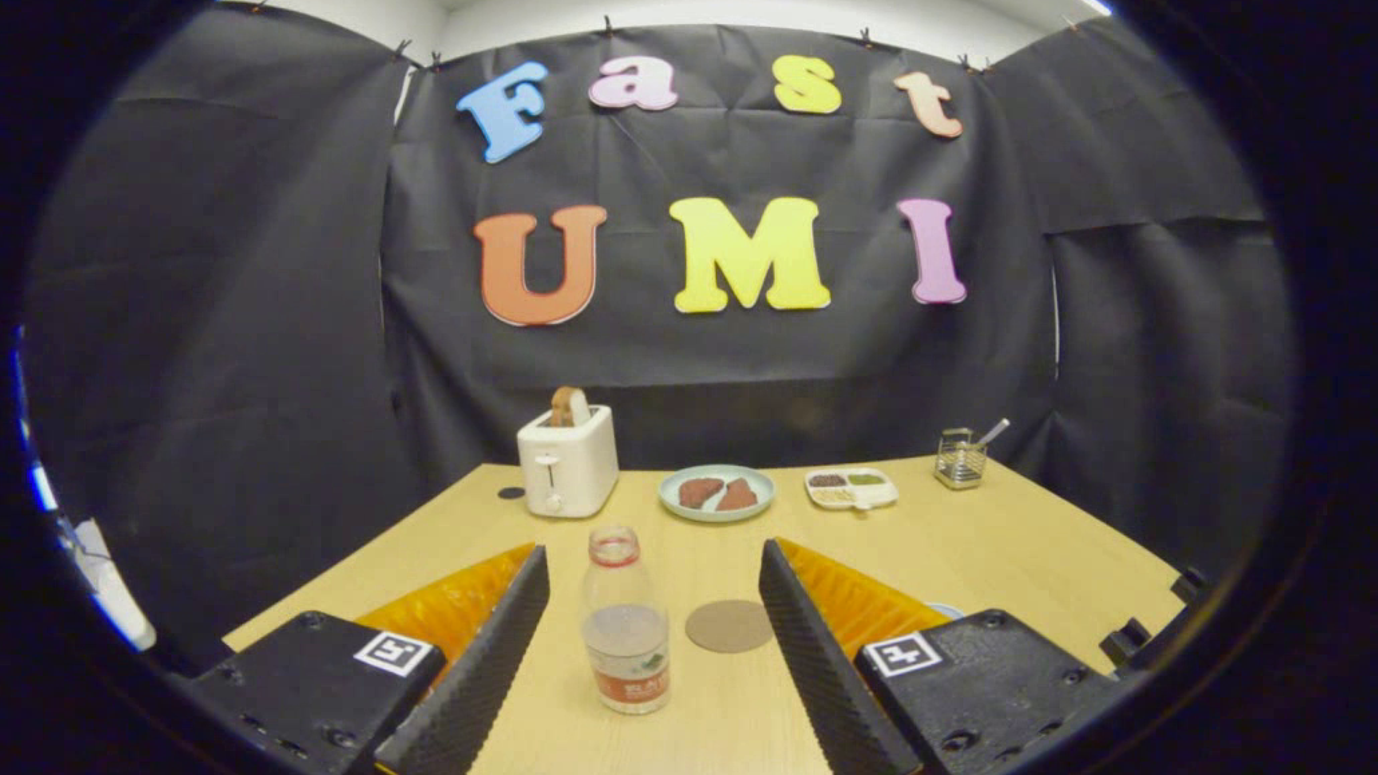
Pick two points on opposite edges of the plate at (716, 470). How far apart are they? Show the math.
Real size ≈ 19.9 cm
Edge pixels: (658, 493), (773, 493)
Size in the image = 773 - 658 = 115 px
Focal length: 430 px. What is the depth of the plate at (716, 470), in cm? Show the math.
Depth = focal length · real size / size in the image = 430 · 19.9 / 115 = 74.4 cm
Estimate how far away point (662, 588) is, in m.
0.451
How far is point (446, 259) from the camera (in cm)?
91.8
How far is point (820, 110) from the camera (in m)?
0.827
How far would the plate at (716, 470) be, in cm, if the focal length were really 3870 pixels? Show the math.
Depth = focal length · real size / size in the image = 3870 · 19.9 / 115 = 669.7 cm
